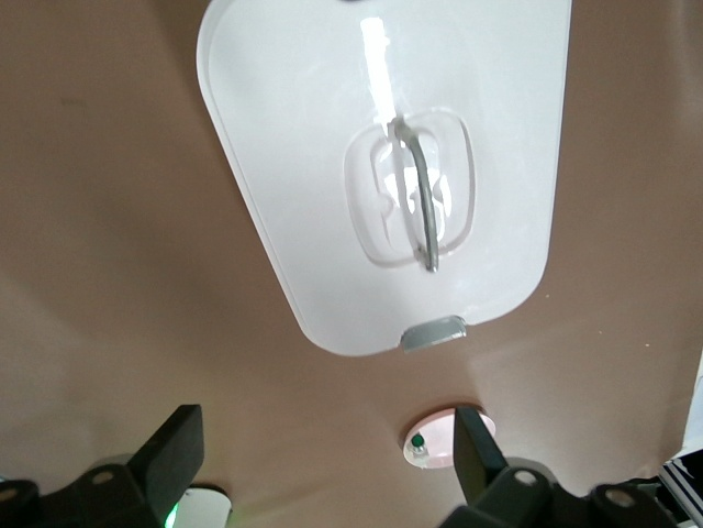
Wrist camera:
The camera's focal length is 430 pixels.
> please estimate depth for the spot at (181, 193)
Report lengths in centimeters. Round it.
Approximately 44 centimeters
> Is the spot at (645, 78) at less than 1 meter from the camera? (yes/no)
Yes
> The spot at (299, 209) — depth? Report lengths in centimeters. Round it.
Approximately 31 centimeters
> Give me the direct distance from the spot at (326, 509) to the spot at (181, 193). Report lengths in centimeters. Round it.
Approximately 77 centimeters
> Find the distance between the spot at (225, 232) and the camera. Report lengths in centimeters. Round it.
Approximately 48 centimeters
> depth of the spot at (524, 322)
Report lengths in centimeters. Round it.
Approximately 66 centimeters
